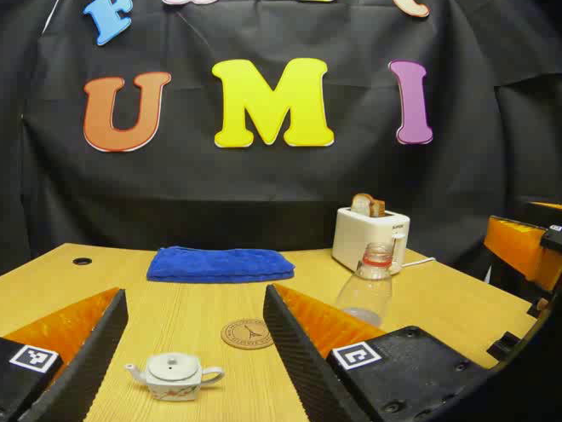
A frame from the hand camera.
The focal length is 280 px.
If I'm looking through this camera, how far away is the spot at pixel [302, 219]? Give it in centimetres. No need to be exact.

76 centimetres.

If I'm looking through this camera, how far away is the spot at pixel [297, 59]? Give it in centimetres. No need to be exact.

67 centimetres.

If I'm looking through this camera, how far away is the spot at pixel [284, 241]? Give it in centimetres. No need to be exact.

76 centimetres.

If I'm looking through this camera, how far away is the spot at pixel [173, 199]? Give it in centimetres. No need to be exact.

68 centimetres.

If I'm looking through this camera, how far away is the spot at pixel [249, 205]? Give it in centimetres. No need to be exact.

72 centimetres.

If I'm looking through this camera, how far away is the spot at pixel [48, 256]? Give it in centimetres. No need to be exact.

48 centimetres.

